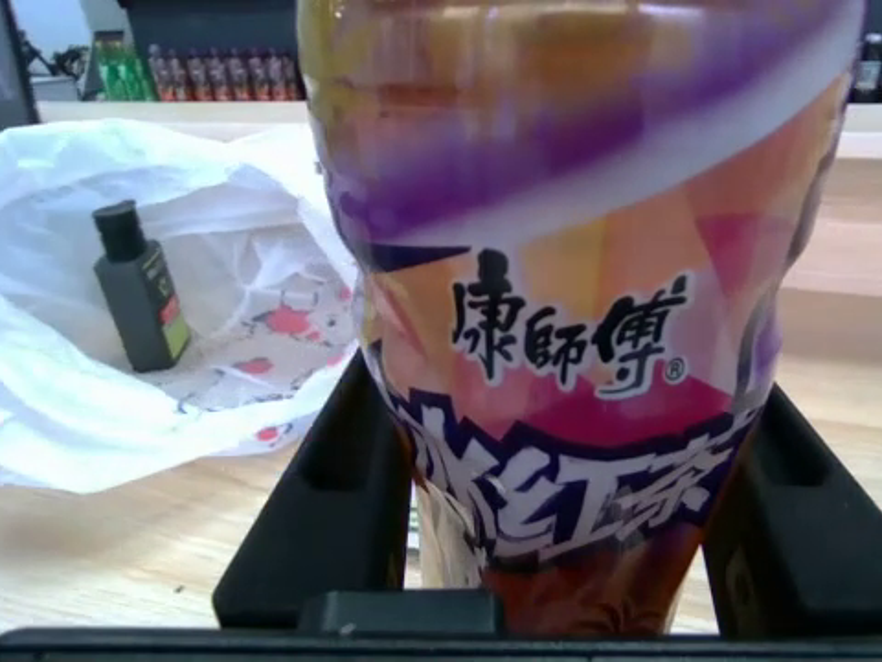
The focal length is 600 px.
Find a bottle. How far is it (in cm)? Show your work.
Pixel: (133, 276)
Edges: (109, 206), (166, 369)
Apparent span = √((166 - 109)² + (369 - 206)²) = 173 px
Physical span ≈ 13.2 cm
Depth = focal length · physical span / apparent span = 600 · 13.2 / 173 = 45.8 cm
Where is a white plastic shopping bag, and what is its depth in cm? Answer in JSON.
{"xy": [32, 394], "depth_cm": 32.6}
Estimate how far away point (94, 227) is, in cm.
44.1
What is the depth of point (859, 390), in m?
0.428
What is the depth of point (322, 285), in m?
0.557
